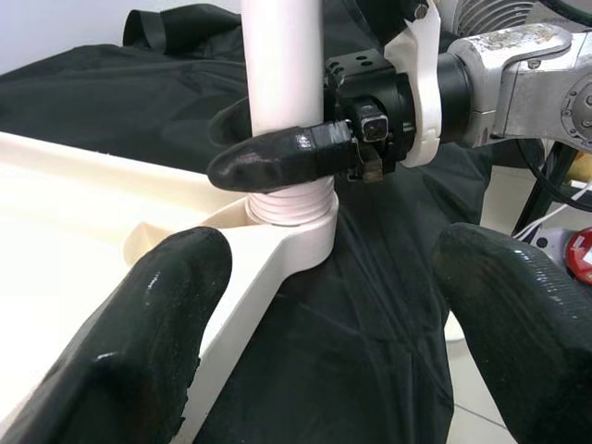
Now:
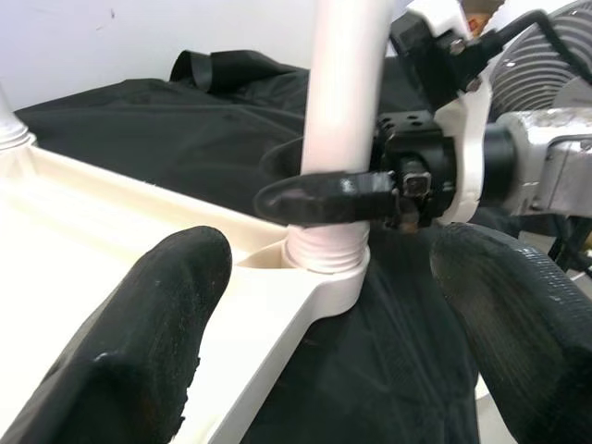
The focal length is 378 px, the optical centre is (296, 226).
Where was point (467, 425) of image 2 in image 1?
[435, 356]
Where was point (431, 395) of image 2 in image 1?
[400, 332]
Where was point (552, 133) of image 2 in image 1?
[505, 55]
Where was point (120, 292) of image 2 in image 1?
on the gripper
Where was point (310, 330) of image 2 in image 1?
[283, 284]
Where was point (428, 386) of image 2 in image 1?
[397, 324]
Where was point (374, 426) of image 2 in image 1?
[345, 368]
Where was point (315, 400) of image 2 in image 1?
[287, 349]
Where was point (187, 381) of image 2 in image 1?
on the gripper
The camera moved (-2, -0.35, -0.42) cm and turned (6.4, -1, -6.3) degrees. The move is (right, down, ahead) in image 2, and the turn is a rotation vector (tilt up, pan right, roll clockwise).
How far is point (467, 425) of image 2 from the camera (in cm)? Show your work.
In image 1: (435, 356)
Lens distortion: small
Without the rotation = (435, 356) rotated by (-6.4, 1, 6.3) degrees = (431, 422)
Parallax in x = 431 − 467 = -36 px
Pixels from centre = 431 − 296 = 135 px
Depth = (focal length × move right − pixels from centre × move ahead) / parallax = (378 × (-2) − 135 × (-0.42)) / (-36) = (-756 − (-56.7)) / (-36) = -699.3 / (-36) = 19.4 cm
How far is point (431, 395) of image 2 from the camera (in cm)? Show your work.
In image 1: (400, 332)
Lens distortion: small
Without the rotation = (400, 332) rotated by (-6.4, 1, 6.3) degrees = (396, 392)
Parallax in x = 396 − 431 = -35 px
Pixels from centre = 396 − 296 = 100 px
Depth = (focal length × move right − pixels from centre × move ahead) / parallax = (378 × (-2) − 100 × (-0.42)) / (-35) = (-756 − (-42)) / (-35) = -714 / (-35) = 20.4 cm
